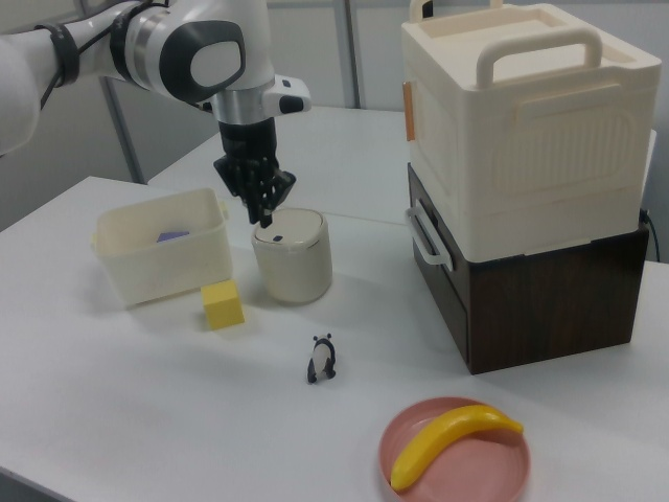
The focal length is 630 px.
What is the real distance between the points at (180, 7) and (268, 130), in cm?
19.3
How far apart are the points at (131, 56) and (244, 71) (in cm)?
13.1
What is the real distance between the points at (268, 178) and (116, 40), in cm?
26.1
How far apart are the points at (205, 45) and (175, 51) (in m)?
0.033
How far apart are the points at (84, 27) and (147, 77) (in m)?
0.094
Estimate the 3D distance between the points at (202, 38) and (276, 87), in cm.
14.0
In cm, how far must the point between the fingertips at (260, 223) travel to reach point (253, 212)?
2.1
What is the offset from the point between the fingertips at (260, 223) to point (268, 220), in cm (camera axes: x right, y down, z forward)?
1.4, -0.4, -2.4
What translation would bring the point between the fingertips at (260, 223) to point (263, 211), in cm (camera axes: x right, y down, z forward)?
0.8, -1.5, -2.9
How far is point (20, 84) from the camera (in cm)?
55.7
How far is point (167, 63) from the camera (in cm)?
68.2
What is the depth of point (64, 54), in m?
0.696
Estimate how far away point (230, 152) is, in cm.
85.0
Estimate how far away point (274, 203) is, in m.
0.895
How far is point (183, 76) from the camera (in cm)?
69.2
